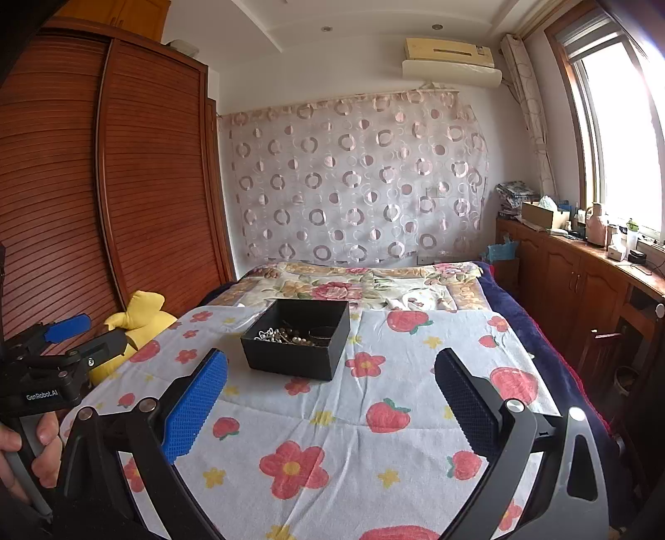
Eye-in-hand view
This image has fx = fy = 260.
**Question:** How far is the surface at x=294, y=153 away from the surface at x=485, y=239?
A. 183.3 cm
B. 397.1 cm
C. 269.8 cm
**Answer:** A

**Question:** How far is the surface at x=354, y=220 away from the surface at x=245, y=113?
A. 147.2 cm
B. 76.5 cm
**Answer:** A

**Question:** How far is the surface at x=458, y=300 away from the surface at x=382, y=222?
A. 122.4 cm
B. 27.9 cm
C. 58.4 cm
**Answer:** A

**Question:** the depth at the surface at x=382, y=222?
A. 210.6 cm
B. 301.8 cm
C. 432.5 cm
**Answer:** A

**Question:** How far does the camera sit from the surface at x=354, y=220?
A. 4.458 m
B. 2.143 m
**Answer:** B

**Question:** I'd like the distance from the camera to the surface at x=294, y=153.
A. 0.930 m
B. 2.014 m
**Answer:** B

